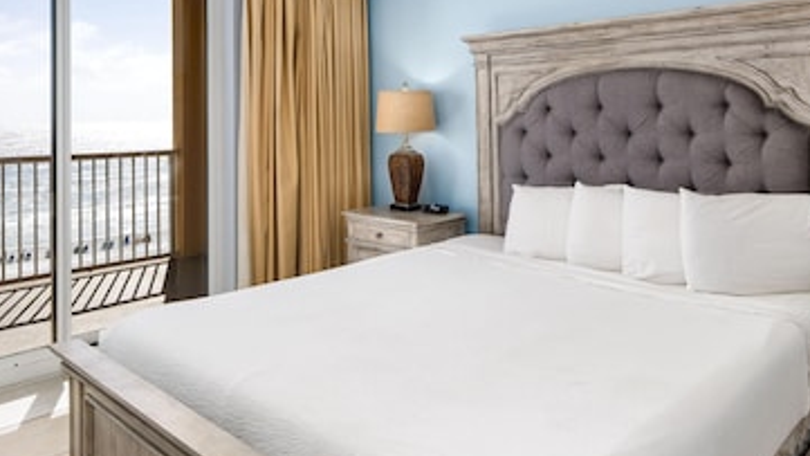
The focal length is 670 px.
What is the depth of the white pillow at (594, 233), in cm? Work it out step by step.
Opposite edges: (598, 186), (594, 269)
Physical size: about 35.6 cm
Size in pixels = sqrt((598 - 594)^2 + (269 - 186)^2) = 83 px
Depth = focal length * physical size / size in pixels = 670 * 35.6 / 83 = 287.4 cm
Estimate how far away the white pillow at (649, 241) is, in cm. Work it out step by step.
Opposite edges: (654, 190), (654, 283)
Physical size: about 36.3 cm
Size in pixels = 283 - 190 = 93 px
Depth = focal length * physical size / size in pixels = 670 * 36.3 / 93 = 261.5 cm
